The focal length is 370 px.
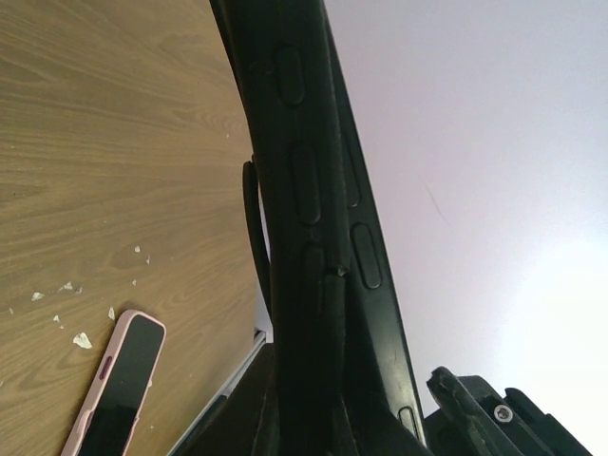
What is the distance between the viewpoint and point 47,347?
26.5cm

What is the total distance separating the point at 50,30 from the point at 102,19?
0.05 meters

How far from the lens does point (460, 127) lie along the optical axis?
0.63 metres

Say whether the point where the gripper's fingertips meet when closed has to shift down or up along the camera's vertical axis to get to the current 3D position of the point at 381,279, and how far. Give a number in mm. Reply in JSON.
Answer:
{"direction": "up", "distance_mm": 25}

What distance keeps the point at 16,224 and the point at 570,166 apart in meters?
0.73

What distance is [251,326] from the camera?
2.331ft

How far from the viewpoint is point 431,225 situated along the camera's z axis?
0.67 m

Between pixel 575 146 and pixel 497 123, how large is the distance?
12.8 centimetres

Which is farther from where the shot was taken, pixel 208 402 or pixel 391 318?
pixel 208 402

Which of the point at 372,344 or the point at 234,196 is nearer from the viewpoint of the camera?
the point at 372,344

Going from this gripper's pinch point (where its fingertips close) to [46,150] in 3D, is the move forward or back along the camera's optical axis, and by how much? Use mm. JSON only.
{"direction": "forward", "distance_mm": 150}

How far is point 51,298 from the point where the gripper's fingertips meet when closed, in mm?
246

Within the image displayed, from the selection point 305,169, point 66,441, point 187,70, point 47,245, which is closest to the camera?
point 305,169

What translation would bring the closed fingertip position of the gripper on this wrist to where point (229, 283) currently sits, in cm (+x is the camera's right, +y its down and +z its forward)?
(-11.4, 4.6, 48.4)

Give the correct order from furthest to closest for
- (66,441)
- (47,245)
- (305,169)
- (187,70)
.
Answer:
(187,70), (66,441), (47,245), (305,169)

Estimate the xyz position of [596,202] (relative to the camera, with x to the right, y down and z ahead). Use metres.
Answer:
(0.486, -0.048, 0.610)

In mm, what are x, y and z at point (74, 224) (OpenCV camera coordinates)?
(-170, -5, 275)

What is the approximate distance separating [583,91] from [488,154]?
0.539 ft

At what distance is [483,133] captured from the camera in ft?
2.06

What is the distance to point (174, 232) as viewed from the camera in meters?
0.41

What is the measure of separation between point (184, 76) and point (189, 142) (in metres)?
0.07

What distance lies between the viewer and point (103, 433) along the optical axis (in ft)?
1.03

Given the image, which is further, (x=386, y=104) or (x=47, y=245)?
(x=386, y=104)

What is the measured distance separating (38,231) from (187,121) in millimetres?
209

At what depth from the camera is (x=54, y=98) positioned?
0.25m

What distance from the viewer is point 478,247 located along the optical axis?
26.06 inches

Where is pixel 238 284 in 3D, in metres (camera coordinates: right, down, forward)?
(-0.106, 0.087, 0.622)
